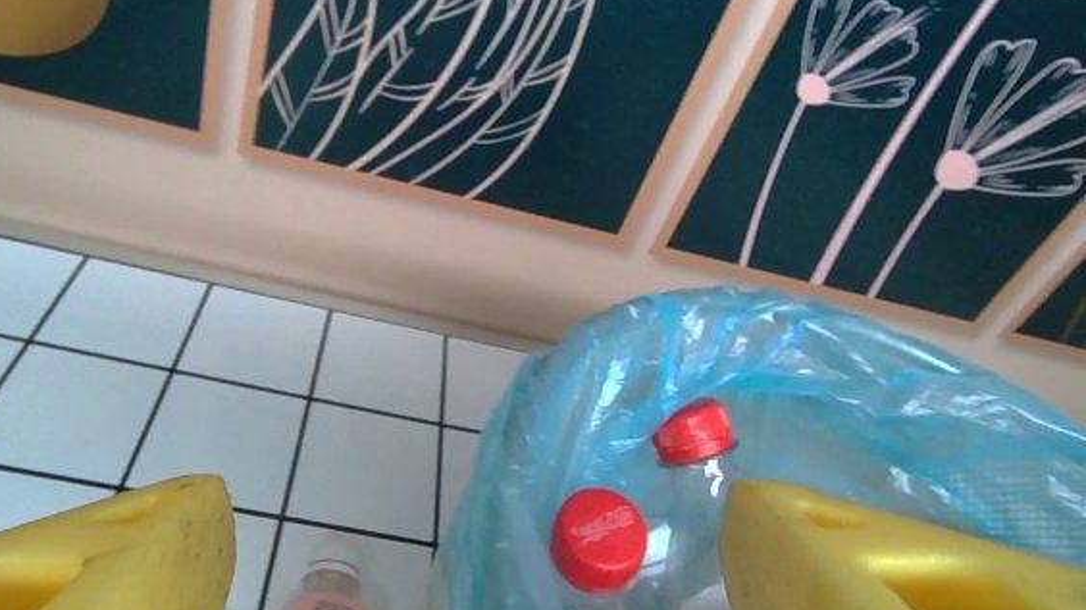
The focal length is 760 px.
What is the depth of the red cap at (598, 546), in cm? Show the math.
Actual span ≈ 3.1 cm
Edges: (598, 489), (598, 593)
Span in pixels = 593 − 489 = 104 px
Depth = focal length × actual span / span in pixels = 760 × 3.1 / 104 = 22.7 cm
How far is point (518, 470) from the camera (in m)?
0.20
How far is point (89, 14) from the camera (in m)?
0.54
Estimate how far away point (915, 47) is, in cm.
54.4
